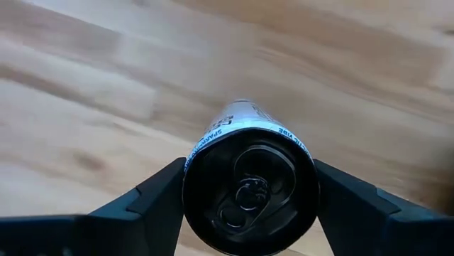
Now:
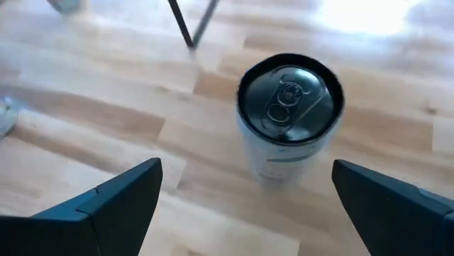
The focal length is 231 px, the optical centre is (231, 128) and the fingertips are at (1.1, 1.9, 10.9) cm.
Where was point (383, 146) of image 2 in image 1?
[378, 79]
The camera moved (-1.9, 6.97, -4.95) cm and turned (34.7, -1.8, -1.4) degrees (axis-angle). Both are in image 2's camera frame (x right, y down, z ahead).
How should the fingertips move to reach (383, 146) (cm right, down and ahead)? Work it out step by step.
Match in image 1: (378, 79)
Lens distortion: small
With the camera's turn undone = (378, 79) rotated by (-34.7, 1.8, 1.4) degrees = (398, 230)
Parallax in y = 230 − 146 = 84 px
Pixels from centre = 230 − 128 = 102 px
Depth = (focal length × move down − pixels from centre × move ahead) ÷ parallax = (231 × 6.97 − 102 × (-4.95)) ÷ 84 = (1610.07 − (-504.9)) ÷ 84 = 2114.97 ÷ 84 = 25.2 cm
Right of the camera ≈ 16.7 cm
Down from the camera ≈ 2.1 cm
From the fingertips = (right, down, depth) − fingertips = (16.7, 2.1, 25.2) − (1.1, 1.9, 10.9) = (15.6, 0.2, 14.3) cm
Between the fingers? no
